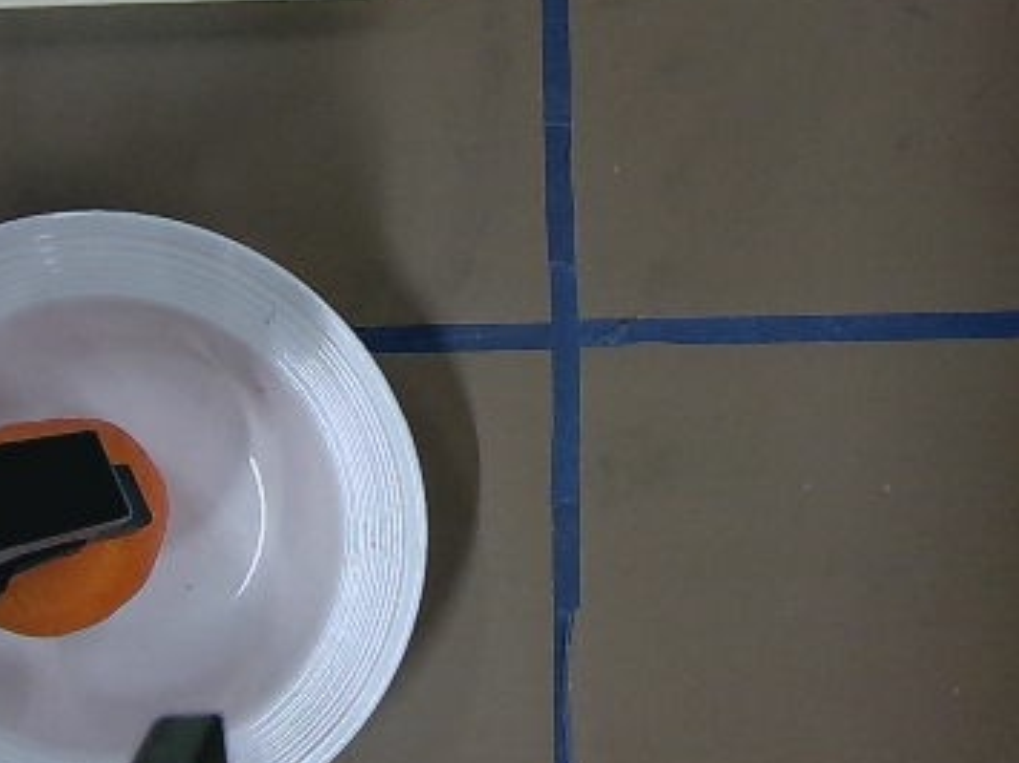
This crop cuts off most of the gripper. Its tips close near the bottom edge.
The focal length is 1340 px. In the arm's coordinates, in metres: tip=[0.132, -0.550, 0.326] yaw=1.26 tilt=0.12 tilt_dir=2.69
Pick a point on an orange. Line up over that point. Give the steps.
Orange: pixel (58, 598)
Where the gripper would land: (551, 416)
Gap right in the image ≈ -0.159 m
Gap up in the image ≈ -0.046 m
Image right, in the arm's axes = (cos(yaw), sin(yaw)) = (cos(1.26), sin(1.26)) = (0.306, 0.952)
Image up, in the arm's axes = (-sin(yaw), cos(yaw)) = (-0.952, 0.306)
Move = gap right · image right + gap up · image up = -0.159 · (0.306, 0.952) + (-0.046) · (-0.952, 0.306) = (-0.005, -0.165) m
Goal = tip + move = (0.132, -0.550) + (-0.005, -0.165) = (0.127, -0.715) m
Length of the move = √((-0.005)² + (-0.165)²) = 0.165 m
Already lined up (within 0.02 m)? 0.165 ≥ 0.02, so no
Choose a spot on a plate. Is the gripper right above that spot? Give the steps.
Plate: pixel (150, 325)
Where the gripper would land: (551, 416)
Gap right in the image ≈ -0.139 m
Gap up in the image ≈ 0.038 m
Image right, in the arm's axes = (cos(yaw), sin(yaw)) = (cos(1.26), sin(1.26)) = (0.306, 0.952)
Image up, in the arm's axes = (-sin(yaw), cos(yaw)) = (-0.952, 0.306)
Move = gap right · image right + gap up · image up = -0.139 · (0.306, 0.952) + 0.038 · (-0.952, 0.306) = (-0.079, -0.121) m
Goal = tip + move = (0.132, -0.550) + (-0.079, -0.121) = (0.053, -0.671) m
Length of the move = √((-0.079)² + (-0.121)²) = 0.145 m
Lined up (within 0.02 m)? 0.145 ≥ 0.02, so no
